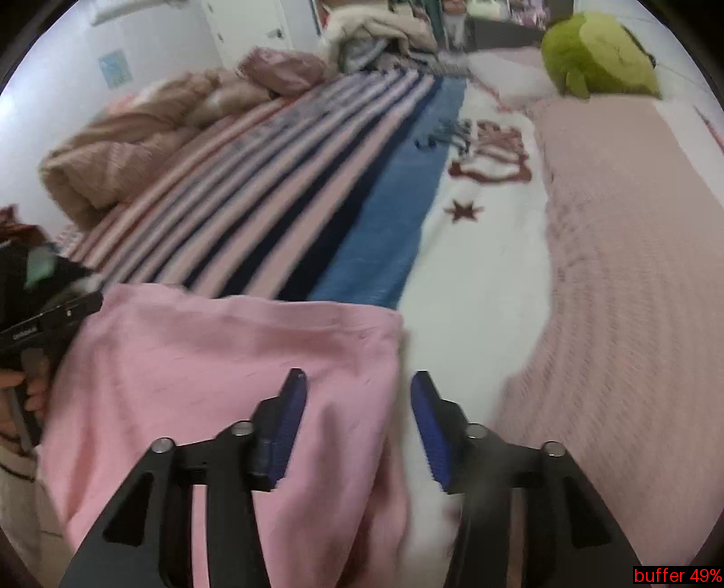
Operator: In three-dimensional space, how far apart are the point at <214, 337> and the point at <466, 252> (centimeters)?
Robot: 20 centimetres
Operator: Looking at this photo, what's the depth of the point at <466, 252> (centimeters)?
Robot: 21 centimetres
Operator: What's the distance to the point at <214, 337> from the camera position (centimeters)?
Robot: 19 centimetres
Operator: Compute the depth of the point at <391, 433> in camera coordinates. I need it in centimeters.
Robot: 14 centimetres
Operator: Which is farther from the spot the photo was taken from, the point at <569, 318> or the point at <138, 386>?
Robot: the point at <138, 386>
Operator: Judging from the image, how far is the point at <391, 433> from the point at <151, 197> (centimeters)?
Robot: 63 centimetres
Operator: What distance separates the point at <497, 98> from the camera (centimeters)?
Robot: 45 centimetres
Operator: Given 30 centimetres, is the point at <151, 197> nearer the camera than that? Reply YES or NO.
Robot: NO
